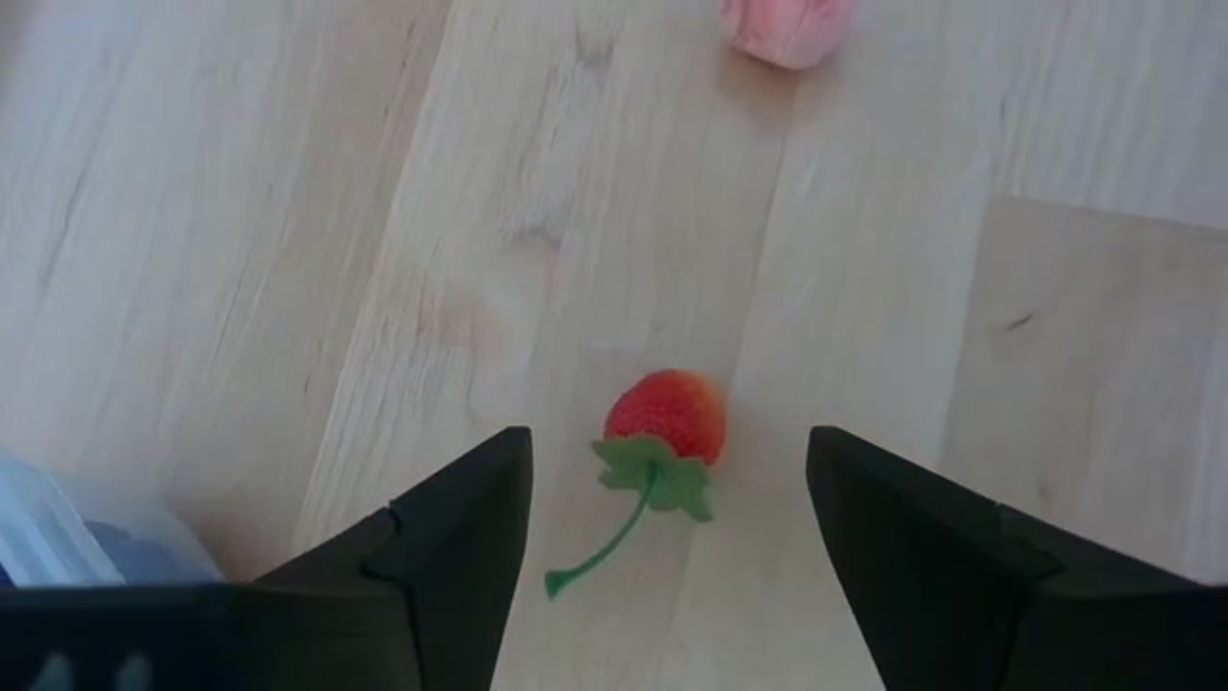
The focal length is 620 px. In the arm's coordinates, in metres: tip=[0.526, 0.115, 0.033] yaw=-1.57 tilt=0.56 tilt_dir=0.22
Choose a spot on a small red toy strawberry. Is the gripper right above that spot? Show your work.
Small red toy strawberry: at (659, 448)
Spot straight below the gripper: (681, 462)
Gap right in the picture ≈ -0.004 m
Gap up in the picture ≈ 0.003 m
Picture right, in the arm's axes = (cos(yaw), sin(yaw)) = (cos(-1.57), sin(-1.57)) = (0.001, -1.000)
Picture up, in the arm's axes = (-sin(yaw), cos(yaw)) = (1.000, 0.001)
Move = gap right × picture right + gap up × picture up = -0.004 × (0.001, -1.000) + 0.003 × (1.000, 0.001) = (0.003, 0.004) m
New position = tip + move = (0.526, 0.115) + (0.003, 0.004) = (0.529, 0.119) m
Length of the move = √(0.003² + 0.004²) = 0.005 m
Lined up (within 0.02 m)? 0.005 < 0.02, so yes
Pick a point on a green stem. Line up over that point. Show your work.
Green stem: at (561, 578)
Spot straight below the gripper: (681, 462)
Gap right in the picture ≈ -0.027 m
Gap up in the picture ≈ -0.025 m
Picture right, in the arm's axes = (cos(yaw), sin(yaw)) = (cos(-1.57), sin(-1.57)) = (0.001, -1.000)
Picture up, in the arm's axes = (-sin(yaw), cos(yaw)) = (1.000, 0.001)
Move = gap right × picture right + gap up × picture up = -0.027 × (0.001, -1.000) + (-0.025) × (1.000, 0.001) = (-0.025, 0.027) m
New position = tip + move = (0.526, 0.115) + (-0.025, 0.027) = (0.501, 0.142) m
Length of the move = √((-0.025)² + 0.027²) = 0.037 m
Already lined up (within 0.02 m)? 0.037 ≥ 0.02, so no
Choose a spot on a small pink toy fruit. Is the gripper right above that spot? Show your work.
Small pink toy fruit: at (787, 45)
Spot straight below the gripper: (681, 462)
Gap right in the picture ≈ 0.026 m
Gap up in the picture ≈ 0.090 m
Picture right, in the arm's axes = (cos(yaw), sin(yaw)) = (cos(-1.57), sin(-1.57)) = (0.001, -1.000)
Picture up, in the arm's axes = (-sin(yaw), cos(yaw)) = (1.000, 0.001)
Move = gap right × picture right + gap up × picture up = 0.026 × (0.001, -1.000) + 0.090 × (1.000, 0.001) = (0.090, -0.026) m
New position = tip + move = (0.526, 0.115) + (0.090, -0.026) = (0.616, 0.089) m
Length of the move = √(0.090² + (-0.026)²) = 0.094 m
Lined up (within 0.02 m)? 0.094 ≥ 0.02, so no
